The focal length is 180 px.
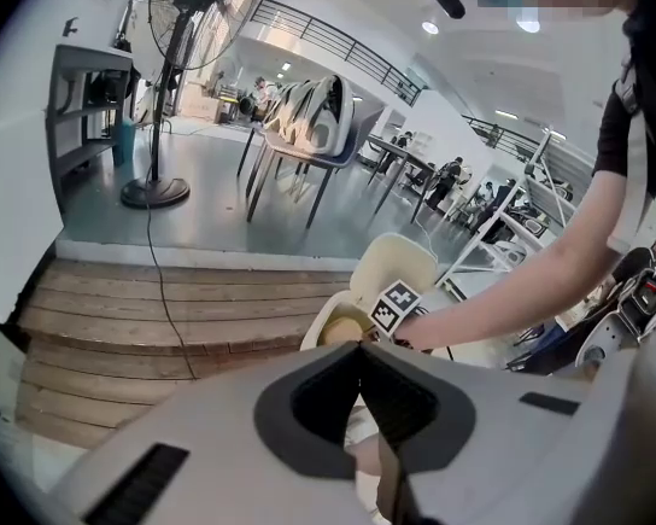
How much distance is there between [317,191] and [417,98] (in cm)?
587.1

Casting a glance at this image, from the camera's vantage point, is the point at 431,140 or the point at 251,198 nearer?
the point at 251,198

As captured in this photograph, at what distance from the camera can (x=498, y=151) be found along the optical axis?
330.0cm

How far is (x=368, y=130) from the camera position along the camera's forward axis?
0.778m

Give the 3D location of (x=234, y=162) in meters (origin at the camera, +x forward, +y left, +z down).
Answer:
(1.537, 0.913, -0.932)

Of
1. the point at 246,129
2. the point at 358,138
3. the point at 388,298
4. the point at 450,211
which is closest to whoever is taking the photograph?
the point at 388,298

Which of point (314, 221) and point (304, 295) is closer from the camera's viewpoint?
point (304, 295)

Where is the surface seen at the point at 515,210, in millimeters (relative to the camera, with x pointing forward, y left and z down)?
(1135, -1735, -480)

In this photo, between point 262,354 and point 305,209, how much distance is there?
983 mm

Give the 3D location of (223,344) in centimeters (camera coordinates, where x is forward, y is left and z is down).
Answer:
(58.3, 37.0, 28.5)

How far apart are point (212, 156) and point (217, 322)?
1.666 metres

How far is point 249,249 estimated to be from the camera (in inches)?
32.28

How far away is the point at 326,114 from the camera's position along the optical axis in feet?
2.239

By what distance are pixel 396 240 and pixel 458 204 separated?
15.729 feet

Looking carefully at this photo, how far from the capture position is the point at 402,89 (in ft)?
13.520

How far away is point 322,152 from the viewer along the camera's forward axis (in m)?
0.816

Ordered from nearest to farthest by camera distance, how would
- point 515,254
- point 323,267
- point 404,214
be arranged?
point 323,267
point 515,254
point 404,214

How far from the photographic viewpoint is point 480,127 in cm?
363.2

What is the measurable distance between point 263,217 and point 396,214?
1762 mm

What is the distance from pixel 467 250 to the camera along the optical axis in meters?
1.514

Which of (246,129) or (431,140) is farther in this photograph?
(431,140)

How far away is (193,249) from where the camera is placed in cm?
69.3

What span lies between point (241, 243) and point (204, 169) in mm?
955
